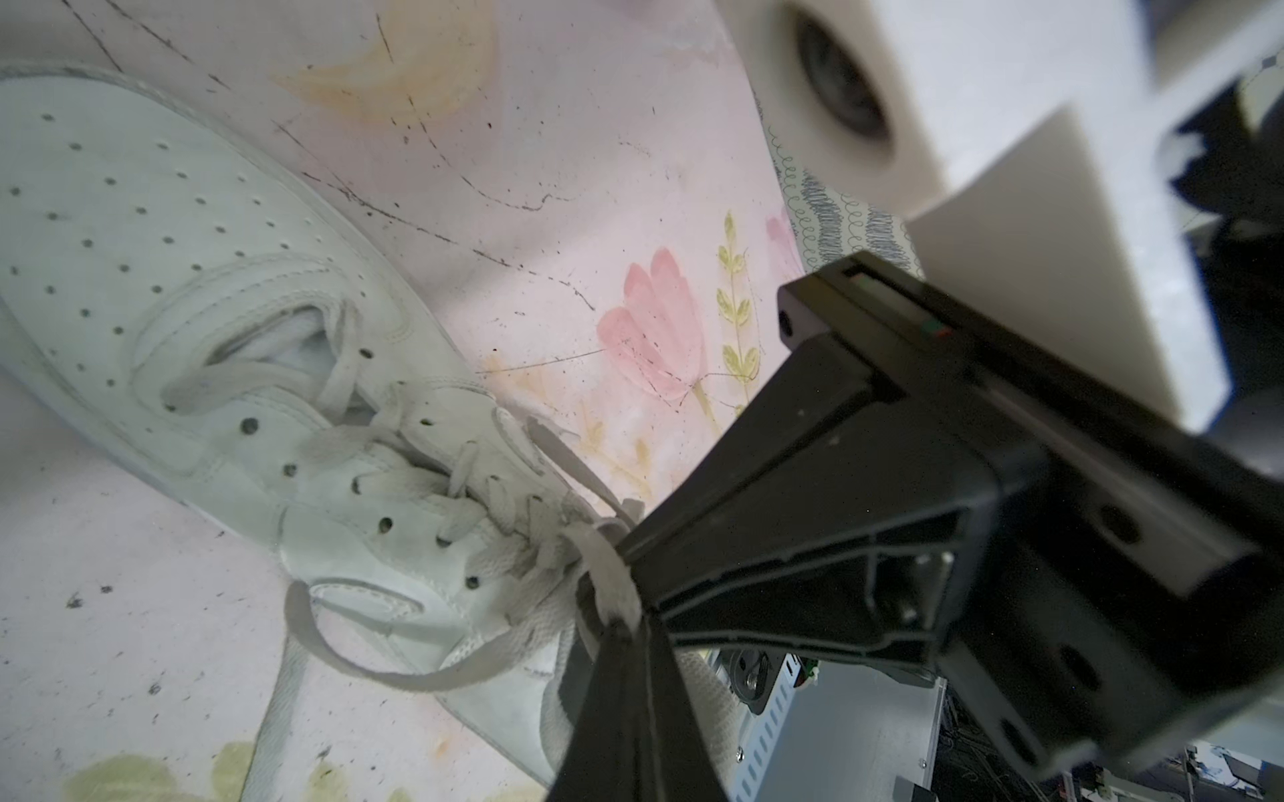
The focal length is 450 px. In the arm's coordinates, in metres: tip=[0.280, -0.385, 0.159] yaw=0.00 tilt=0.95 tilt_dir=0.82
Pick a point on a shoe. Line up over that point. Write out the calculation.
Shoe: pixel (211, 324)
Where the gripper would land: (551, 612)
Offset right in the image ≈ -0.072 m
Offset up in the image ≈ 0.067 m
Image right, in the arm's axes = (cos(yaw), sin(yaw)) = (cos(0.00), sin(0.00)) = (1.000, 0.000)
Image up, in the arm's axes = (-sin(yaw), cos(yaw)) = (0.000, 1.000)
Move = offset right * image right + offset up * image up = -0.072 * (1.000, 0.000) + 0.067 * (0.000, 1.000) = (-0.072, 0.067) m
Target = tip + move = (0.280, -0.385) + (-0.072, 0.067) = (0.208, -0.318) m
Distance to move = sqrt((-0.072)^2 + 0.067^2) = 0.098 m
Already lined up (within 0.02 m)? 0.098 >= 0.02, so no
